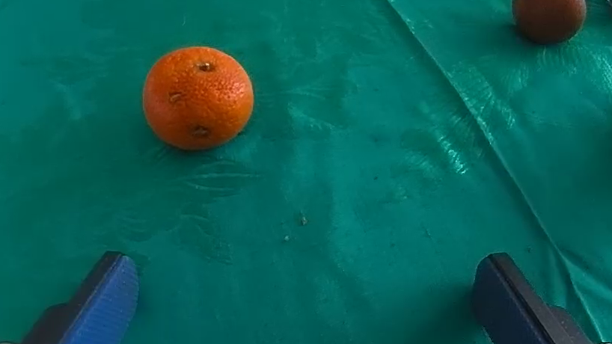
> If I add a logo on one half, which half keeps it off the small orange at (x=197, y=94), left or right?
Right
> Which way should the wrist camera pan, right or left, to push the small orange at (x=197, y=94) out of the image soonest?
Right
